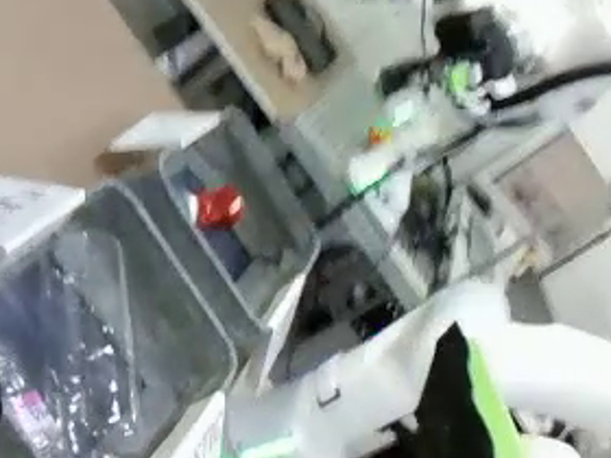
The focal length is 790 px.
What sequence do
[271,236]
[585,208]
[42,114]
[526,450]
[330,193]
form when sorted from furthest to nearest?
[585,208], [330,193], [271,236], [42,114], [526,450]

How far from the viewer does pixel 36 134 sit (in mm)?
819

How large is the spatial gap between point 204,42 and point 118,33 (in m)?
0.967

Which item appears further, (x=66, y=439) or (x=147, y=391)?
(x=147, y=391)

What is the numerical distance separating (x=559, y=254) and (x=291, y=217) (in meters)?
2.158

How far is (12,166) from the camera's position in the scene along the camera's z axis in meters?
0.760

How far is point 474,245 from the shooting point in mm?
2582

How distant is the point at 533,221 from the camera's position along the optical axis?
290.9 centimetres

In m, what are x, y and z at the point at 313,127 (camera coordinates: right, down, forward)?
(0.023, -0.262, 2.053)

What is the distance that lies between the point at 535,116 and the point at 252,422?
0.540 metres

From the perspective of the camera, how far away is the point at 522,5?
0.916m

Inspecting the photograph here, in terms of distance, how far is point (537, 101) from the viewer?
0.942 meters

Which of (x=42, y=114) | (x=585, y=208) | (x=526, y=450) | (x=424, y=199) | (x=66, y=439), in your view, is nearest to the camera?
(x=526, y=450)

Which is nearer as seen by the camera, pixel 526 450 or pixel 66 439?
pixel 526 450

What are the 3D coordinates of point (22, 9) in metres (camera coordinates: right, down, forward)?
(-0.350, -0.275, 0.919)

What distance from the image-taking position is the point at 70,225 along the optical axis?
72.8 cm

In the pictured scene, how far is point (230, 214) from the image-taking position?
100.7cm

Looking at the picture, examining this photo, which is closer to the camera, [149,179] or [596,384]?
[149,179]

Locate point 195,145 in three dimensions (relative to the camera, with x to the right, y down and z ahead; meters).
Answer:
(-0.147, -0.113, 1.052)

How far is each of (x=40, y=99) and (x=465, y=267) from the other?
1.755 metres

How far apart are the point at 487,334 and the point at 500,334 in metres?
0.017

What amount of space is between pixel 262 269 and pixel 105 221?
0.353 metres

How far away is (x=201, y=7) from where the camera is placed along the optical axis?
189.9 cm
